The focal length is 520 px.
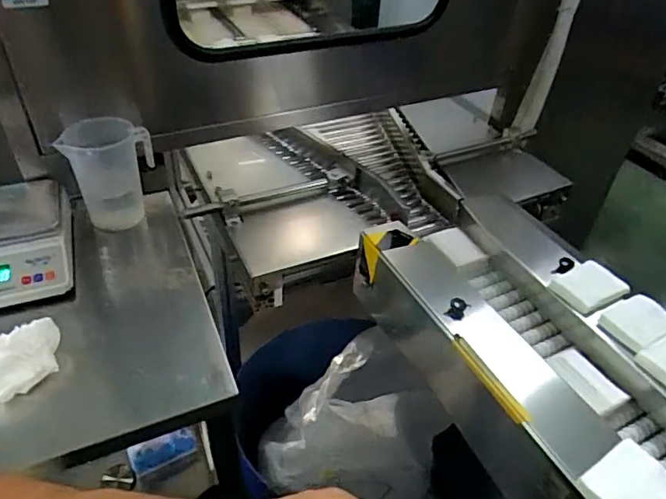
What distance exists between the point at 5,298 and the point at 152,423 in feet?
1.00

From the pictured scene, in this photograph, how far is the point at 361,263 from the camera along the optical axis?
0.91 m

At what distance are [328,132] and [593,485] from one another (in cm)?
92.1

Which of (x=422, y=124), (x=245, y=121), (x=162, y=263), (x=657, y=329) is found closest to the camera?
(x=657, y=329)

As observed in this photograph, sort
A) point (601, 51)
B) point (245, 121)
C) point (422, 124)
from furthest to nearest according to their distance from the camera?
1. point (601, 51)
2. point (422, 124)
3. point (245, 121)

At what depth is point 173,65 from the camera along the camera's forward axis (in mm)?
1000

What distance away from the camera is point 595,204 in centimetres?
182.1

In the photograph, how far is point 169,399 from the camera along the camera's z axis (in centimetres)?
69.6

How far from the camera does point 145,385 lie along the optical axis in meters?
0.71

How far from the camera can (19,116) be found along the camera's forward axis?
843 millimetres

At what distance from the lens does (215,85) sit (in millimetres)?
989

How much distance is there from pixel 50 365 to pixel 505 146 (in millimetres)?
1008

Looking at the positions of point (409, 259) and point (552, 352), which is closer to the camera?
point (552, 352)

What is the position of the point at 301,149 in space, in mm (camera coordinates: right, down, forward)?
(-73, -234, 1198)

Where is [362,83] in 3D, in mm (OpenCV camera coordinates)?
(69, -387, 1195)

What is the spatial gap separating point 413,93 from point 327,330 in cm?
63.9

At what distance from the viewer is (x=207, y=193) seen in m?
1.10

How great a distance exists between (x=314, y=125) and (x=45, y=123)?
0.59 m

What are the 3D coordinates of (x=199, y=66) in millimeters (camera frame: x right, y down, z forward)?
(-249, -341, 946)

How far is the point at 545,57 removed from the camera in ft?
3.50

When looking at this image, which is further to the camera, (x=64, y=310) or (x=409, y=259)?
(x=409, y=259)

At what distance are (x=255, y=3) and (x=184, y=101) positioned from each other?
89.3cm

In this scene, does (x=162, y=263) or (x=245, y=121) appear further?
(x=245, y=121)
